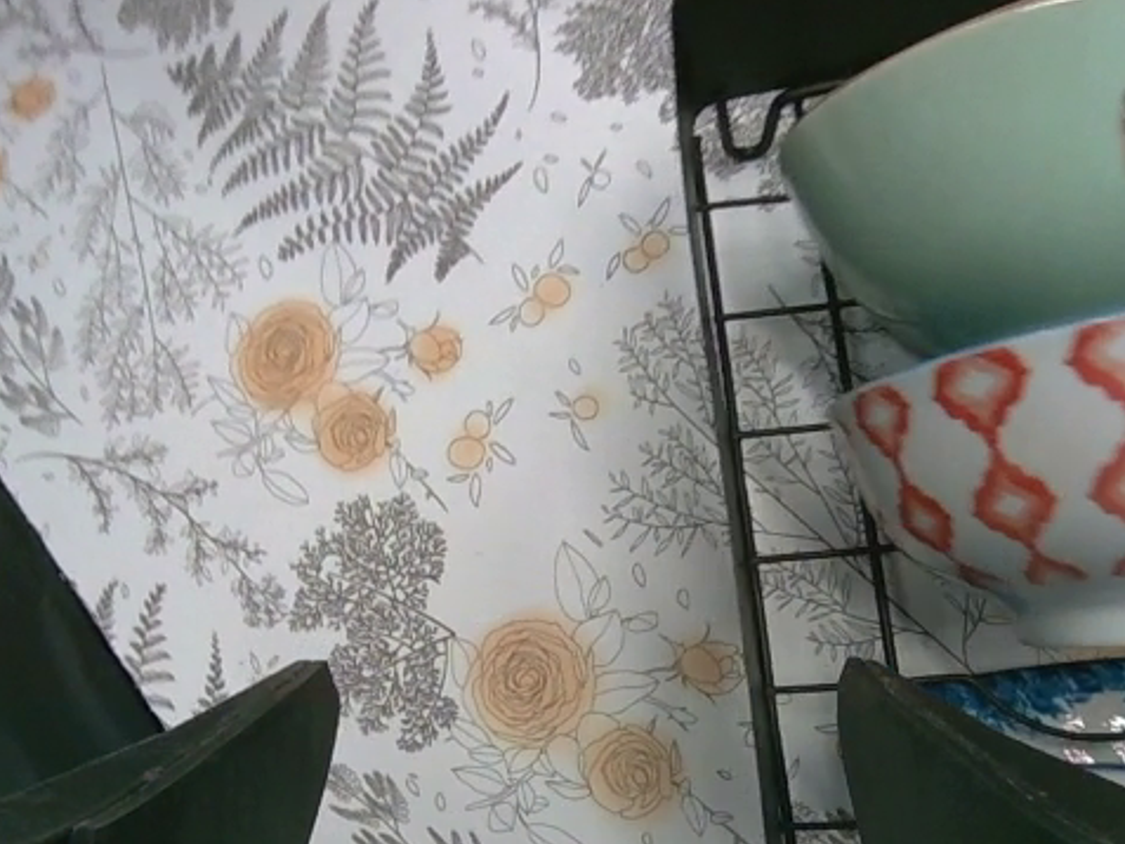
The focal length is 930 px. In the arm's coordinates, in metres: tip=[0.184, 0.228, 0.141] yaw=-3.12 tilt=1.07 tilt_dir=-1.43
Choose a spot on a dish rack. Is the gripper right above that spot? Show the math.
Dish rack: pixel (762, 55)
Where the gripper would land: (685, 707)
Offset right in the picture ≈ 0.031 m
Offset up in the picture ≈ 0.172 m
Picture right, in the arm's axes = (cos(yaw), sin(yaw)) = (cos(-3.12), sin(-3.12)) = (-1.000, -0.022)
Picture up, in the arm's axes = (-sin(yaw), cos(yaw)) = (0.022, -1.000)
Move = offset right × picture right + offset up × picture up = 0.031 × (-1.000, -0.022) + 0.172 × (0.022, -1.000) = (-0.027, -0.173) m
Target = tip + move = (0.184, 0.228) + (-0.027, -0.173) = (0.157, 0.055) m
Distance to move = √((-0.027)² + (-0.173)²) = 0.175 m
Lined up (within 0.02 m)? 0.175 ≥ 0.02, so no
